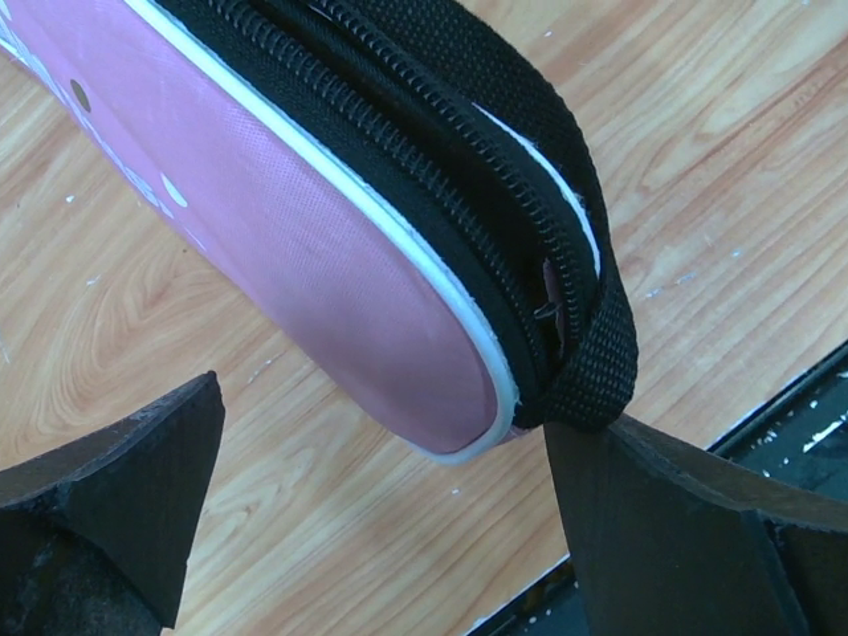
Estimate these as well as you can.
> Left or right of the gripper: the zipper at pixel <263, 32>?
left
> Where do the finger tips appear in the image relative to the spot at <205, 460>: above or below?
above
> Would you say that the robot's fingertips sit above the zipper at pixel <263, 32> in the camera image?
no
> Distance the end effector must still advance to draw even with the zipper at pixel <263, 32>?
0.4 in
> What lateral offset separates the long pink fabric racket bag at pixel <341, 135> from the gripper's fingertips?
left: 0.2 in
